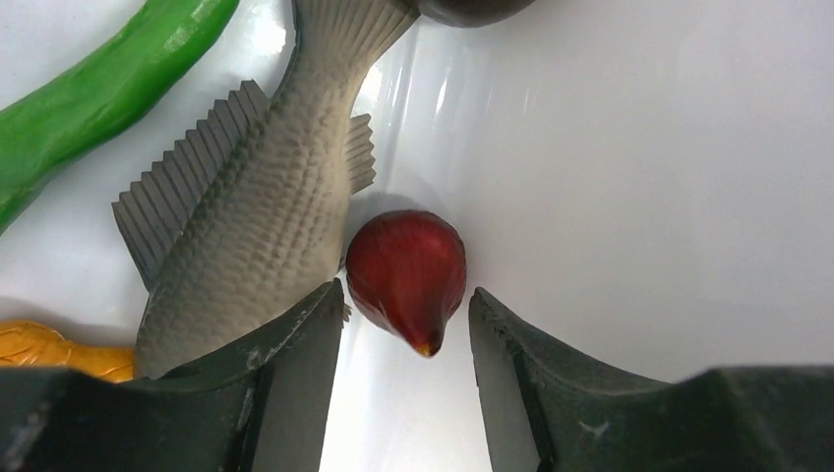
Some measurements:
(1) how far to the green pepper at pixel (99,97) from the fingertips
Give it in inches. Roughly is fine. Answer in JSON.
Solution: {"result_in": 4}
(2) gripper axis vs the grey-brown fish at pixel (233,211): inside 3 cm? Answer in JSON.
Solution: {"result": false}
